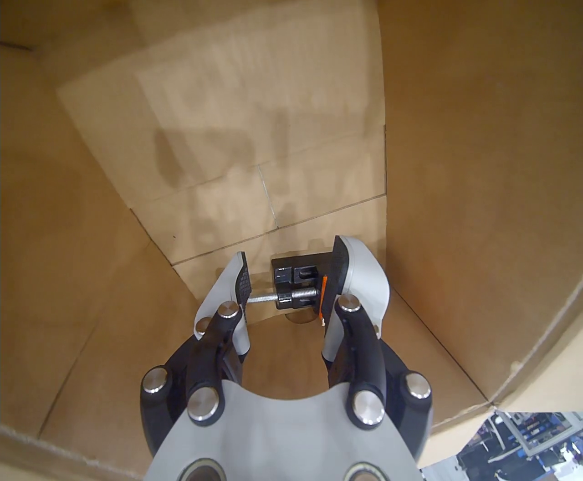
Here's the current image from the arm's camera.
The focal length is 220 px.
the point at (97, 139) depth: 146 mm
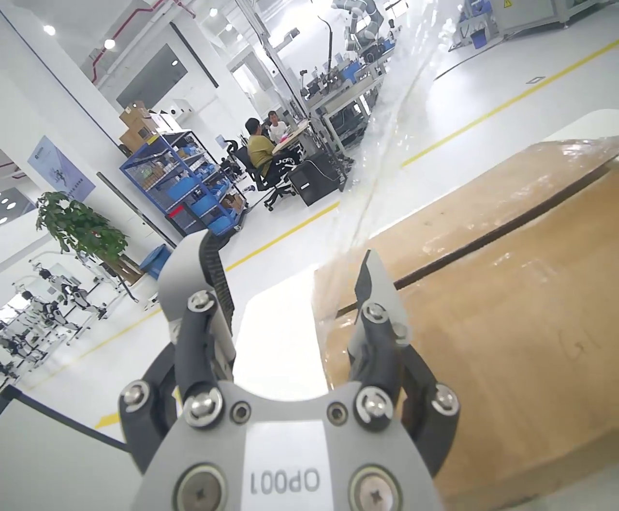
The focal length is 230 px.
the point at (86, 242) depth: 2780 mm
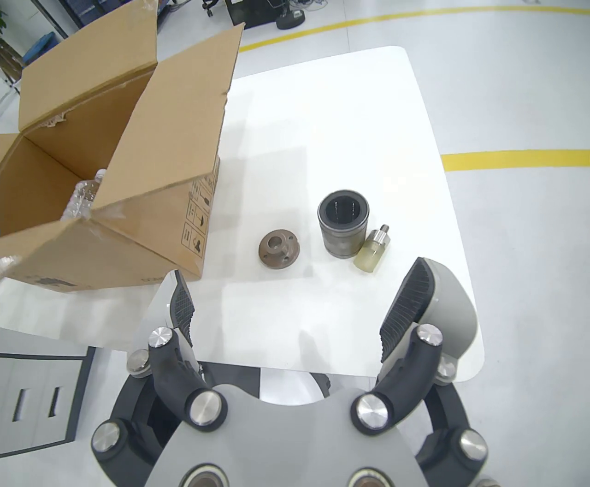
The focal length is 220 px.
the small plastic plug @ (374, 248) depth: 249 mm
